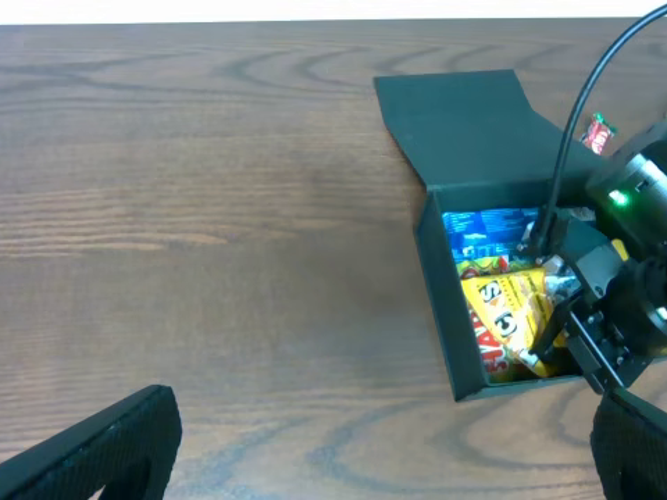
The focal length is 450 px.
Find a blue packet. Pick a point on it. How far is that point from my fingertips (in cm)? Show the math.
Where the fingertips would meet: pixel (378, 410), depth ≈ 9.5 cm
Blue packet: pixel (485, 231), depth ≈ 44.4 cm
Ahead = object depth - fingertip depth = 44.4 - 9.5 = 34.9 cm
Right of the fingertips ≈ 10.2 cm
Down from the fingertips ≈ -5.3 cm
Total distance = sqrt(ahead^2 + right^2 + down^2) = sqrt(34.9^2 + 10.2^2 + (-5.3)^2) = 36.7 cm
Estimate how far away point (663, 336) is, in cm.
27.6
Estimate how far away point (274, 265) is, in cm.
45.3
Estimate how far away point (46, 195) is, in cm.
46.4
